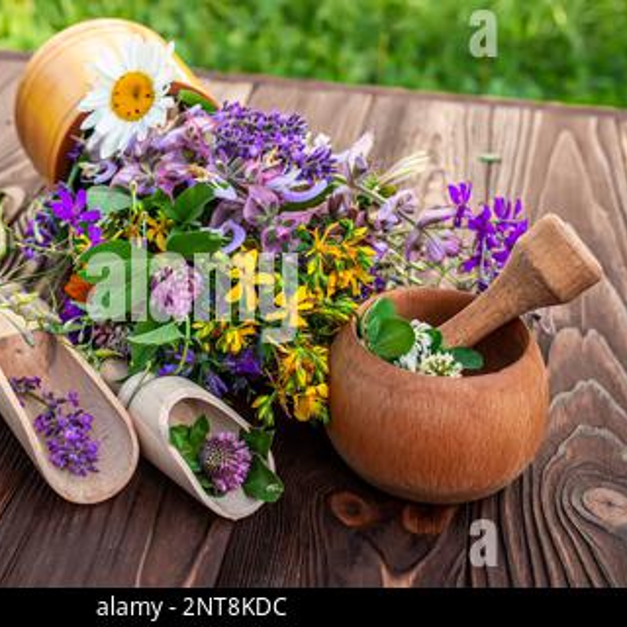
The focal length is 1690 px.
Along the viewing direction, how far away is the wooden pestle?

About 70.1 centimetres from the camera.

What's the length of the vector from the wooden pestle at [528, 281] to the surface at [398, 388]?

Roughly 7.3 centimetres in a straight line.

What's the range from the camera to the bouquet of wildflowers at [145, 265]?

73.7 centimetres or so.

What's the distance from my viewpoint to the surface at [398, 388]?

The depth is 68.4 centimetres.

From the camera, how far is the surface at [296, 533]?

Estimated at 70.5 centimetres.

how far away is the bouquet of wildflowers at [145, 265] from the surface at [296, 533]

That's roughly 13.3 centimetres.

What depth does the camera see the surface at [285, 238] at?

Maybe 74.2 centimetres.

What's the depth of the surface at [312, 471] in this frame?

74.0 centimetres, roughly.

